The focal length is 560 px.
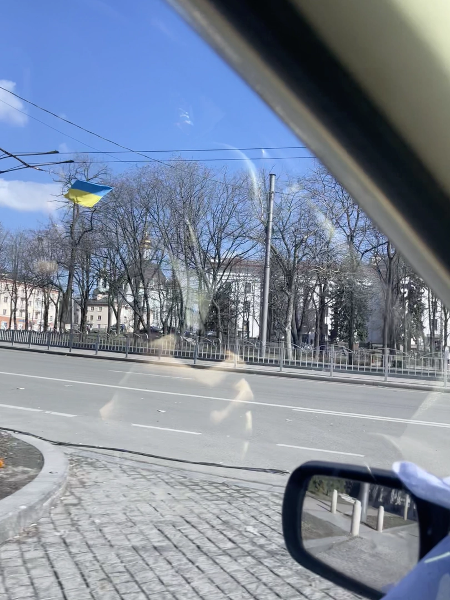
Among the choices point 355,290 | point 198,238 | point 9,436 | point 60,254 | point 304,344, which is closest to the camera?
point 355,290

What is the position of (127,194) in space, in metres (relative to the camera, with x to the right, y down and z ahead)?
(-2.63, -2.86, 15.02)

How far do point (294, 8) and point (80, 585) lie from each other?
306 centimetres

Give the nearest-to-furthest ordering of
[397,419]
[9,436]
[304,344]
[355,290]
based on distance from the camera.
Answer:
[355,290], [9,436], [397,419], [304,344]

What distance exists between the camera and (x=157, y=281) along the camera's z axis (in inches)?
979

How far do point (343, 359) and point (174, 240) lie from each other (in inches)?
270

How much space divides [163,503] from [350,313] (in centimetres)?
223

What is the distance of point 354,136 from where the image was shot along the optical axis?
3.74 feet

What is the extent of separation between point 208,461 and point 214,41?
5.46m

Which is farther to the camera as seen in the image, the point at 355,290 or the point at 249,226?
the point at 249,226

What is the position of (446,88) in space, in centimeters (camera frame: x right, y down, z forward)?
(40, -39, 101)

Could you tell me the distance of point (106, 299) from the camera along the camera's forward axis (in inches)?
1368

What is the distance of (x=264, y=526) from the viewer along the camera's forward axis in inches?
162

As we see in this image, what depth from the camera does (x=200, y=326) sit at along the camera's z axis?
23.2 m

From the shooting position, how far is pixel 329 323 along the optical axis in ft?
22.1

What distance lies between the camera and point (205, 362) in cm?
2155

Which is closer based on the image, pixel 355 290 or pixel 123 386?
pixel 355 290

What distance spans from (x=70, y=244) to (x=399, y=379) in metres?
13.3

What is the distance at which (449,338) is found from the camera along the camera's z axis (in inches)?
86.5

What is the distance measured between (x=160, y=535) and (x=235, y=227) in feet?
25.2

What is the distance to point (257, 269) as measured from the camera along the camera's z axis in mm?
11305

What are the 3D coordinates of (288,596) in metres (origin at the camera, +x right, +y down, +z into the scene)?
(0.35, 1.65, 3.09)

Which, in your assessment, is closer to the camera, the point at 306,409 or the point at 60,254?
the point at 306,409
